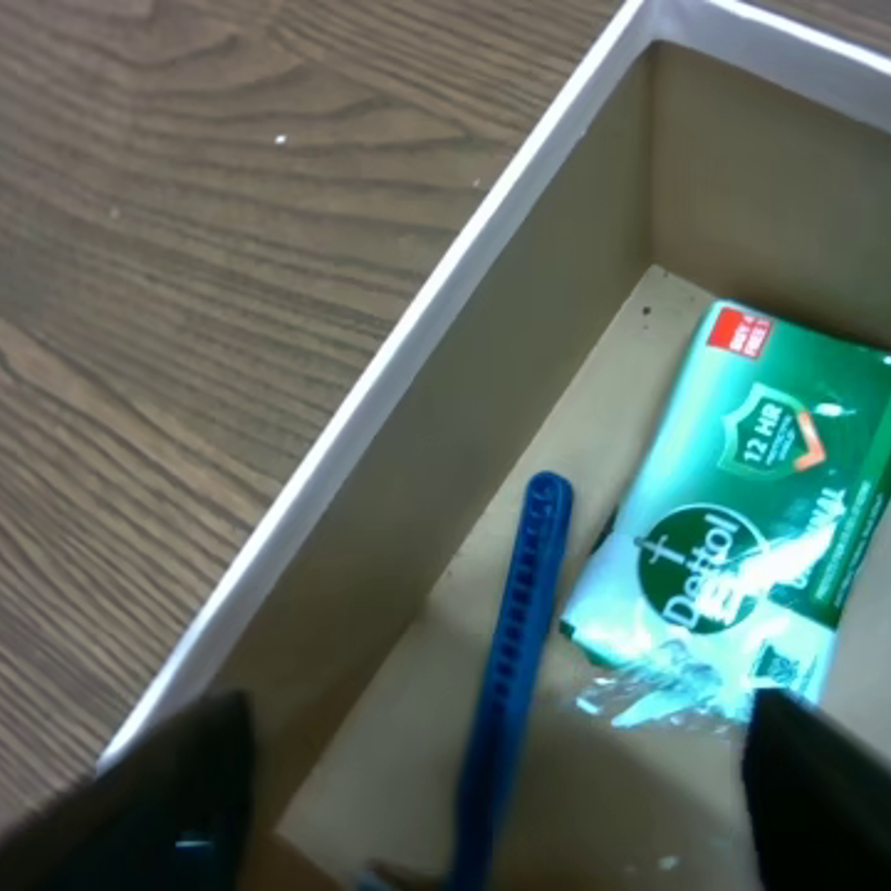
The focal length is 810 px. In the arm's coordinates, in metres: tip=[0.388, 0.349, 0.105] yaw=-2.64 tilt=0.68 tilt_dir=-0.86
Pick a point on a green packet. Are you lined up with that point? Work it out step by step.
Green packet: pixel (704, 605)
Spot straight below the gripper: (559, 682)
Error right in the image ~ 0.033 m
Error up in the image ~ 0.018 m
Image right, in the arm's axes = (cos(yaw), sin(yaw)) = (cos(-2.64), sin(-2.64)) = (-0.877, -0.481)
Image up, in the arm's axes = (-sin(yaw), cos(yaw)) = (0.481, -0.877)
Move = error right * image right + error up * image up = 0.033 * (-0.877, -0.481) + 0.018 * (0.481, -0.877) = (-0.020, -0.032) m
New position = tip + move = (0.388, 0.349) + (-0.020, -0.032) = (0.368, 0.317) m
Length of the move = sqrt((-0.020)**2 + (-0.032)**2) = 0.038 m
Lined up (within 0.02 m)? 0.038 >= 0.02, so no
